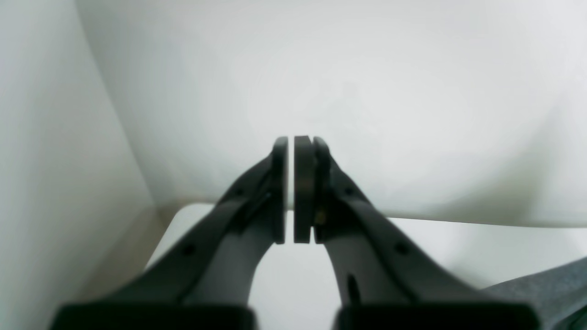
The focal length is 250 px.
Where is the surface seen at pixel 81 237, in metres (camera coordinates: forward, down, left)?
(0.560, 0.158, 0.494)

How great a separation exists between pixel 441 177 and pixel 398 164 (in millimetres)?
114

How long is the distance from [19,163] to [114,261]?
338 millimetres

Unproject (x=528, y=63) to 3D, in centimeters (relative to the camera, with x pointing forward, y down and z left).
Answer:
(47.8, -20.4, -44.9)

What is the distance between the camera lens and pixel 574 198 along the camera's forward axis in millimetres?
627

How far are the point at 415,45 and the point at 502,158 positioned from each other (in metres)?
0.356

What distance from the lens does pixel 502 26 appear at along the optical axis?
45.0 cm

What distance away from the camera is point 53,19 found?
0.452 metres

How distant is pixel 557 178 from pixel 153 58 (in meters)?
0.984

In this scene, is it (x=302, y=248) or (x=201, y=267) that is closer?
(x=201, y=267)

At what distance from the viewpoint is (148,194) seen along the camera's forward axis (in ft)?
2.425

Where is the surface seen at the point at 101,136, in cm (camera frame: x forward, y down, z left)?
(57.8, -7.2, 46.1)

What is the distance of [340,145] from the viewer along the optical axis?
23.99 inches

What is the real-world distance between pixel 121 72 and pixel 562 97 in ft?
3.127

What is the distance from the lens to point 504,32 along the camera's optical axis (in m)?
0.455

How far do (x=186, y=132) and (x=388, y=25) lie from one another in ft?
1.686

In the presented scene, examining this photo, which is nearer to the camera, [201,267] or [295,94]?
[201,267]

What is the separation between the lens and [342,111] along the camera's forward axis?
0.563m

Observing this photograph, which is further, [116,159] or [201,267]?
[116,159]

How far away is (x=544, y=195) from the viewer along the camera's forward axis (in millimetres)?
631

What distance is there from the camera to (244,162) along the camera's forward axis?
0.666 meters
